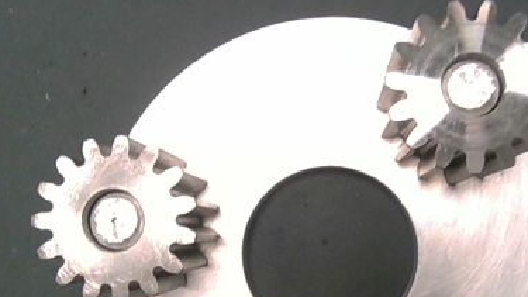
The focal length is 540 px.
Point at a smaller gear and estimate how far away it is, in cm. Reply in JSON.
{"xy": [126, 218], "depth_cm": 13.3}
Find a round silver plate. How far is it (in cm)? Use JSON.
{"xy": [273, 106], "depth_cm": 15.7}
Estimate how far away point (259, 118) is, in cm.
15.7
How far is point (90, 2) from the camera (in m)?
0.168
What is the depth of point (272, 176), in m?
0.157
